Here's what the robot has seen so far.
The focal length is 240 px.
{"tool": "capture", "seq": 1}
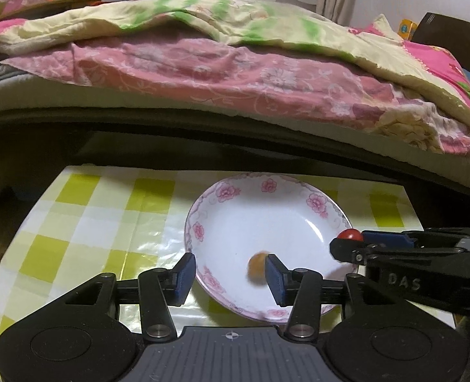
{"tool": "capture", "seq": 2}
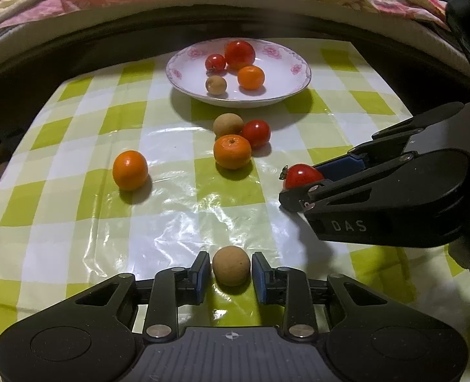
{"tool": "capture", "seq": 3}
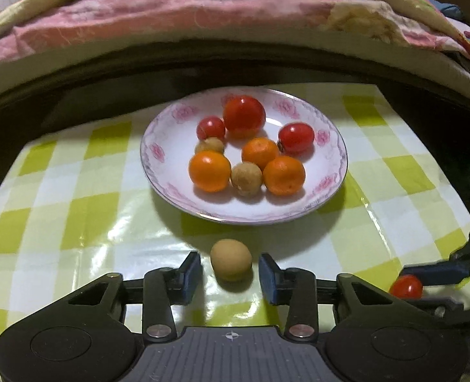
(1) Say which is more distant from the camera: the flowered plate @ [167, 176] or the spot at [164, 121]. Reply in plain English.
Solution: It would be the spot at [164, 121].
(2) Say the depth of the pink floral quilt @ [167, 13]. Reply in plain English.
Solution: Estimated at 19.0cm.
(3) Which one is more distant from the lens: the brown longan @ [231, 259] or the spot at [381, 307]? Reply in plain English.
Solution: The more distant is the brown longan @ [231, 259].
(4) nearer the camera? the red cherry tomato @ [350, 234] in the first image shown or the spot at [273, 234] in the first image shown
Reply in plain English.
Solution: The red cherry tomato @ [350, 234] in the first image shown is nearer the lens.
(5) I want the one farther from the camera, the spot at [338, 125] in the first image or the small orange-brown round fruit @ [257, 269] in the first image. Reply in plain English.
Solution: The spot at [338, 125] in the first image lies farther out.
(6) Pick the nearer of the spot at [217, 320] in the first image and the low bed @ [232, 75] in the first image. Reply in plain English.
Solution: It looks like the spot at [217, 320] in the first image is nearer.
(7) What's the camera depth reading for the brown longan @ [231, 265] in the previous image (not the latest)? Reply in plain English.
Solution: Somewhere near 13.9cm.
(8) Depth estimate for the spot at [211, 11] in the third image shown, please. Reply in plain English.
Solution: It's roughly 19.7cm from the lens.
